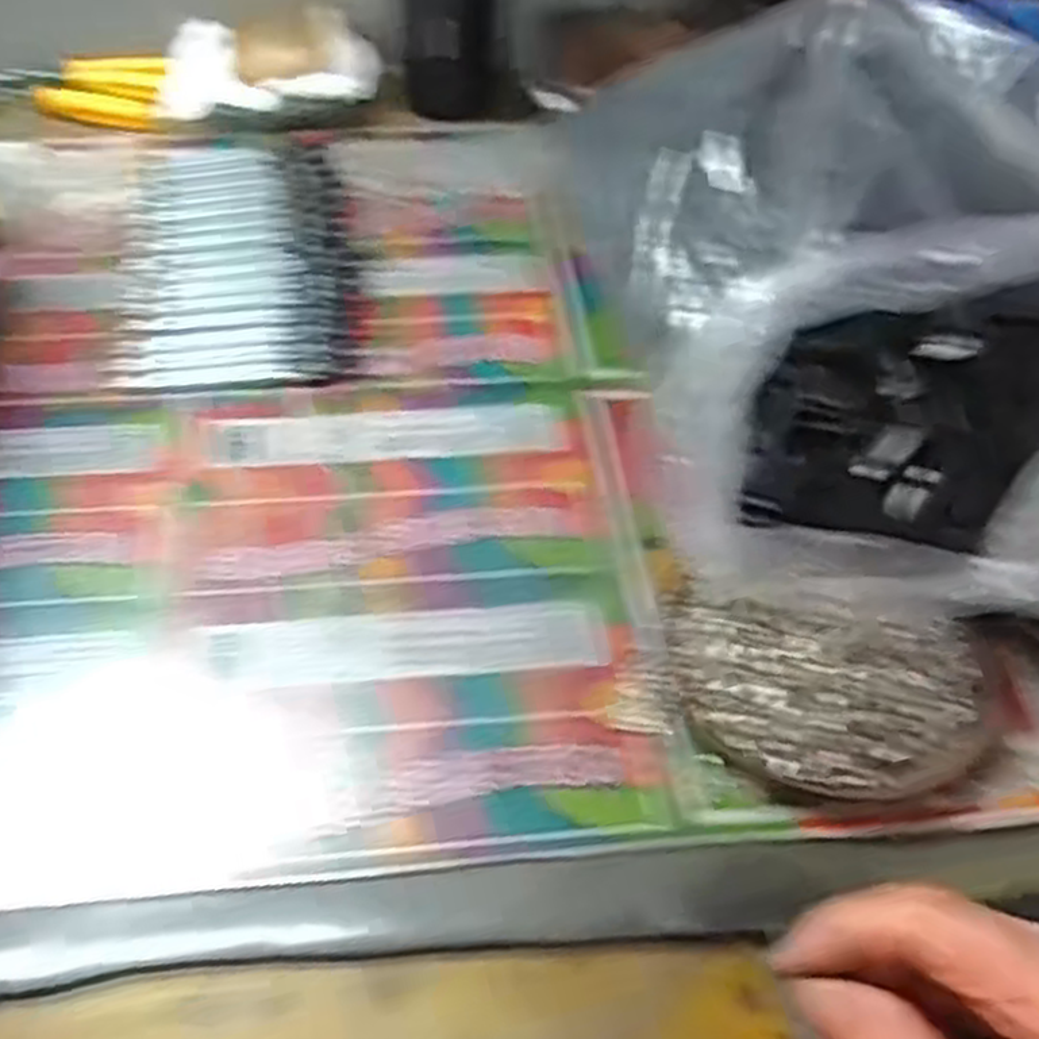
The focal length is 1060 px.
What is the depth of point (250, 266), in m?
0.545
